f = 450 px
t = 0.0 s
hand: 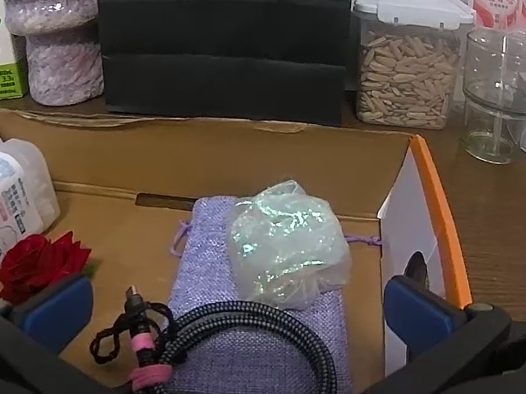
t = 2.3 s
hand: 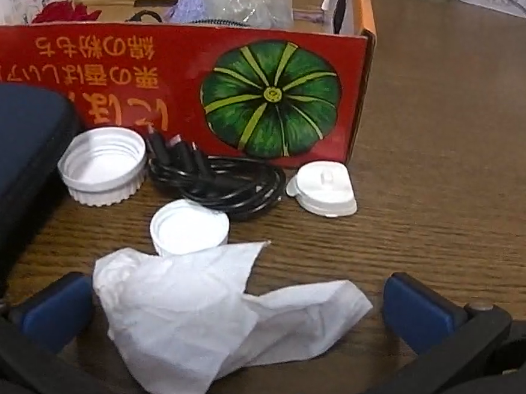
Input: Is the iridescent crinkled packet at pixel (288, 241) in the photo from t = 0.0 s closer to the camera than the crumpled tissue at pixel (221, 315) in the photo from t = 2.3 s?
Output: no
